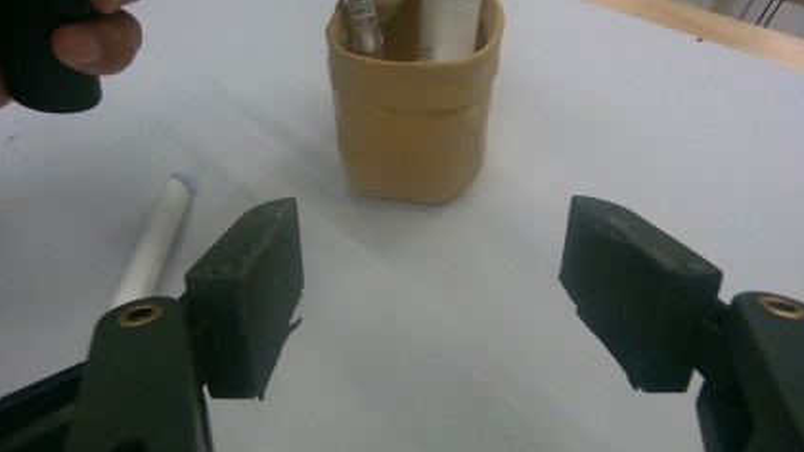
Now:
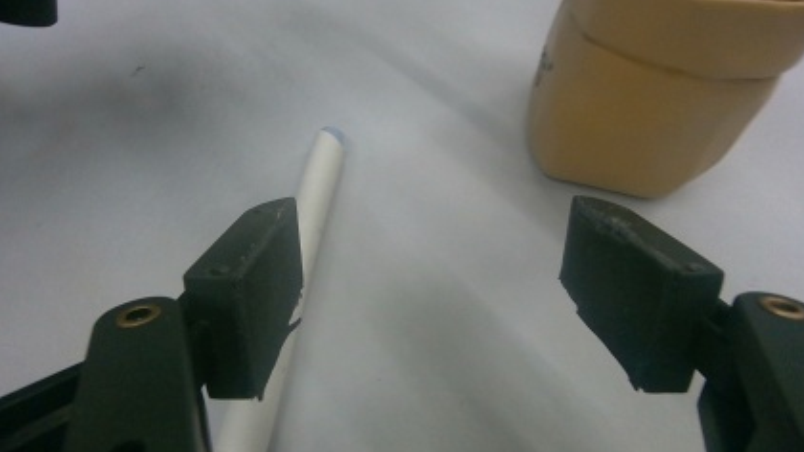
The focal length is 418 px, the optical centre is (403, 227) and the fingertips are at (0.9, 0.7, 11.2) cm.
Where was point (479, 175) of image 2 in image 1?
[306, 201]
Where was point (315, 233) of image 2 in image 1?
[158, 259]
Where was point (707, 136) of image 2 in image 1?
[450, 152]
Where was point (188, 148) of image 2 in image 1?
[57, 201]
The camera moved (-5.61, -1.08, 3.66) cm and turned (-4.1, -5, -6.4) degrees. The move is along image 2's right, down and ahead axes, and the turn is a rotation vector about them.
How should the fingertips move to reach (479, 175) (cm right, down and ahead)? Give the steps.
Match in image 1: (306, 201)
Lens distortion: small
With the camera's turn undone = (306, 201) rotated by (4.1, 5, 6.4) degrees = (348, 163)
Disparity in x = 348 - 479 = -131 px
Pixels from centre = 348 - 403 = -55 px
Depth = (focal length * move right - pixels from centre * move ahead) / disparity = (418 * (-5.61) - (-55) * 3.66) / (-131) = (-2344.98 - (-201.3)) / (-131) = -2143.68 / (-131) = 16.4 cm
Right of the camera = (x - centre x) * depth / focal length = (479 - 403) * 16.4 / 418 = 3.0 cm
Down from the camera = (y - centre y) * depth / focal length = (175 - 227) * 16.4 / 418 = -2.0 cm
From the fingertips = (right, down, depth) - fingertips = (3.0, -2.0, 16.4) - (0.9, 0.7, 11.2) = (2.1, -2.7, 5.2) cm
Between the fingers? no
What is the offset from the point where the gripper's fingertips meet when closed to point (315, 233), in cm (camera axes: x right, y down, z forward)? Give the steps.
Match in image 1: (158, 259)
Lens distortion: small
With the camera's turn undone = (158, 259) rotated by (4.1, 5, 6.4) degrees = (205, 204)
Disparity in x = 205 - 315 = -110 px
Pixels from centre = 205 - 403 = -198 px
Depth = (focal length * move right - pixels from centre * move ahead) / disparity = (418 * (-5.61) - (-198) * 3.66) / (-110) = (-2344.98 - (-724.68)) / (-110) = -1620.3 / (-110) = 14.7 cm
Right of the camera = (x - centre x) * depth / focal length = (315 - 403) * 14.7 / 418 = -3.1 cm
Down from the camera = (y - centre y) * depth / focal length = (233 - 227) * 14.7 / 418 = 0.2 cm
From the fingertips = (right, down, depth) - fingertips = (-3.1, 0.2, 14.7) - (0.9, 0.7, 11.2) = (-4.0, -0.5, 3.5) cm
Between the fingers? no
